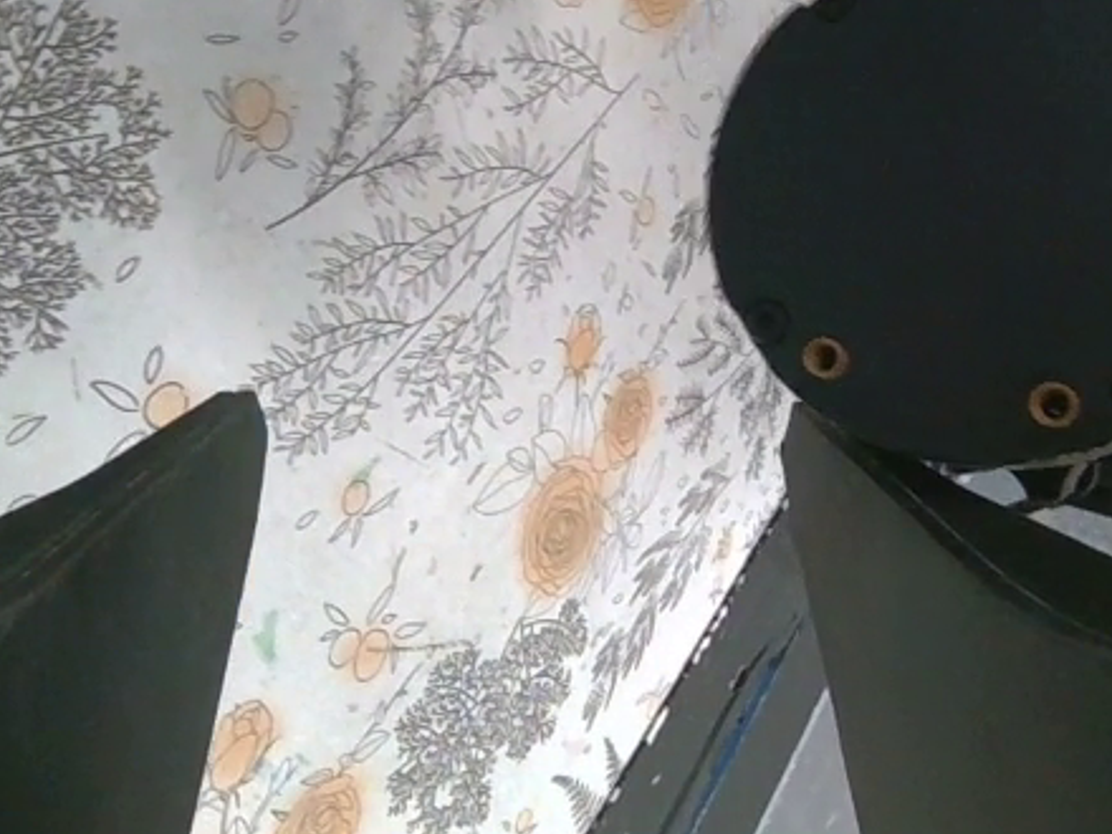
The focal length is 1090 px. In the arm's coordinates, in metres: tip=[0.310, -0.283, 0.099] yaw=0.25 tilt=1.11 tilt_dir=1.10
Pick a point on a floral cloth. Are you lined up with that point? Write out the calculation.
Floral cloth: at (72, 82)
Where the gripper would land if lowered vertically: (145, 336)
Gap right in the image: about -0.013 m
Gap up in the image: about 0.046 m
Image right, in the arm's axes = (cos(yaw), sin(yaw)) = (cos(0.25), sin(0.25)) = (0.969, 0.247)
Image up, in the arm's axes = (-sin(yaw), cos(yaw)) = (-0.247, 0.969)
Move = gap right * image right + gap up * image up = -0.013 * (0.969, 0.247) + 0.046 * (-0.247, 0.969) = (-0.024, 0.041) m
Target = tip + move = (0.310, -0.283) + (-0.024, 0.041) = (0.286, -0.242) m
Distance to move = sqrt((-0.024)^2 + 0.041^2) = 0.048 m
Lined up (within 0.02 m)? 0.048 >= 0.02, so no
